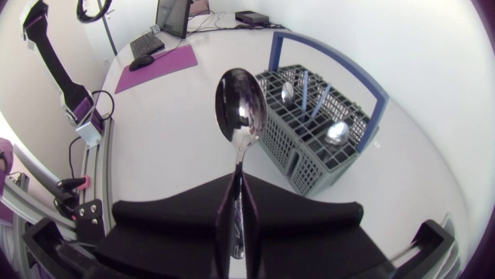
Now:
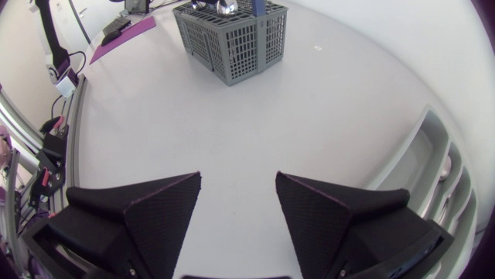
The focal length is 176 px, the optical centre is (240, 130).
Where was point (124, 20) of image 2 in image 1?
[157, 41]
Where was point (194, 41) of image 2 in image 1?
[271, 139]
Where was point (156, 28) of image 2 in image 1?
[197, 67]
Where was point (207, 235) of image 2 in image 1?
out of view
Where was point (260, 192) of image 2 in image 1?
out of view
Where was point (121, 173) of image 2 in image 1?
hidden
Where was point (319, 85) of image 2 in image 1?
[377, 199]
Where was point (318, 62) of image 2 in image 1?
[377, 167]
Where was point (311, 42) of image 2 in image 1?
hidden
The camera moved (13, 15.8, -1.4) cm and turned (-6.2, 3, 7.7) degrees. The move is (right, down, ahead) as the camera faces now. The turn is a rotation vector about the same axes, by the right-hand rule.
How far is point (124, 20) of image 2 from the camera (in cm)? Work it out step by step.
Same point in image 1: (157, 41)
Lens distortion: too large to triangulate
Depth by eye ≈ 73.1 cm
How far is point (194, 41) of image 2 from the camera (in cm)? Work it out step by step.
Same point in image 1: (271, 139)
Lens distortion: too large to triangulate
Depth by eye ≈ 31.8 cm
